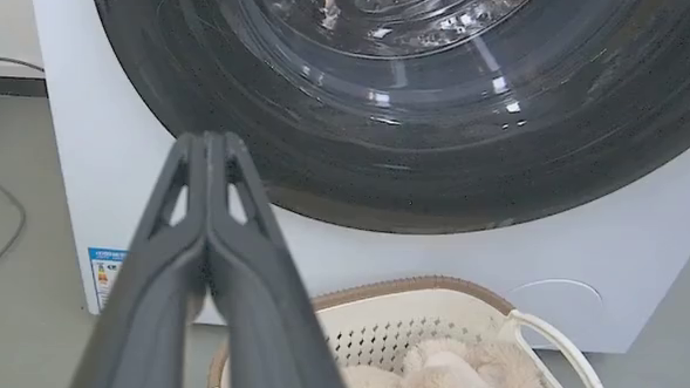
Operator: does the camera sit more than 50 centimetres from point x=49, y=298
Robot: yep
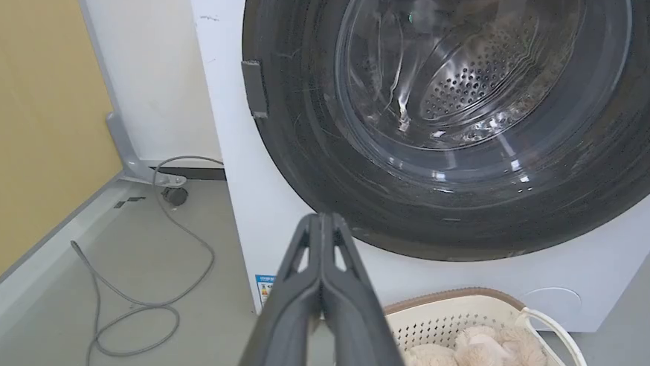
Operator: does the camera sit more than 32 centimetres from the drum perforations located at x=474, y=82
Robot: yep
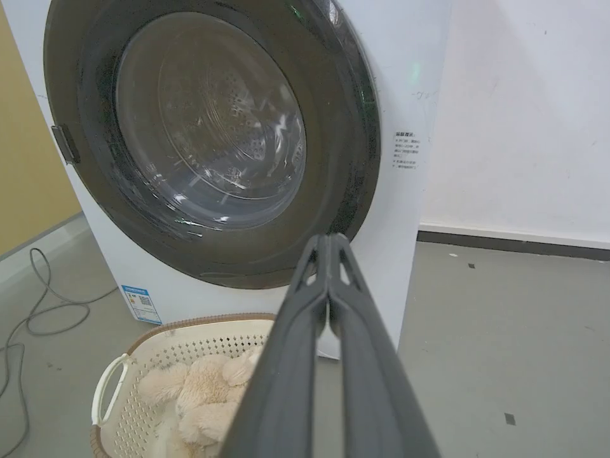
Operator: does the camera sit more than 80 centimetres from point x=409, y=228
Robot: nope
